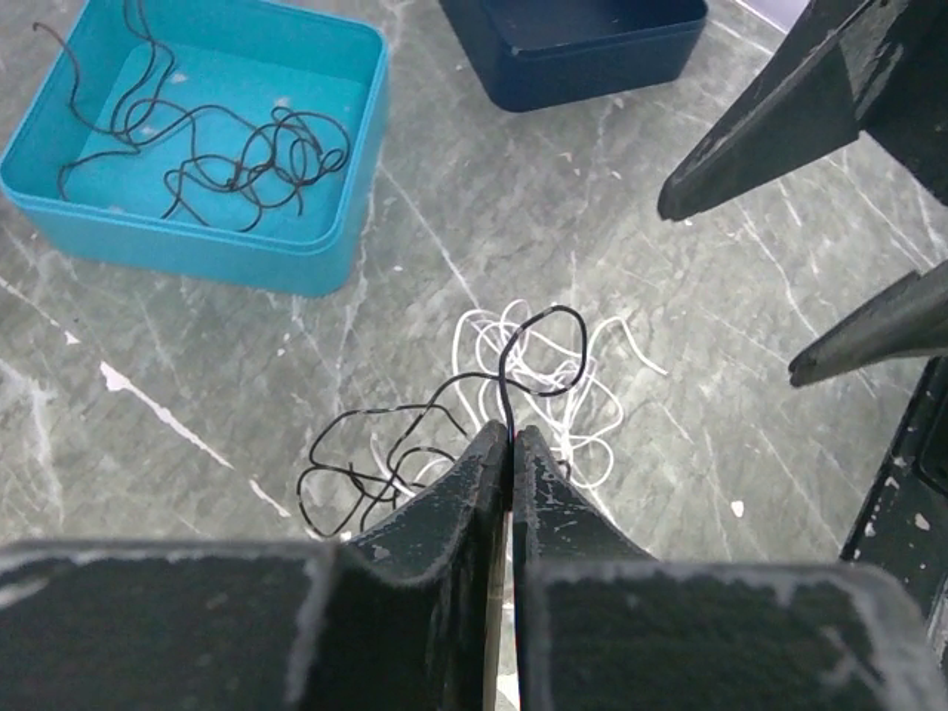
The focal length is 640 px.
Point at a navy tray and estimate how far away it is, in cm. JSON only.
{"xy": [557, 51], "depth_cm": 45.9}
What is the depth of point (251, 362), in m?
0.388
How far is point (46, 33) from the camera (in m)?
0.448
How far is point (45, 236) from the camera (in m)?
0.374
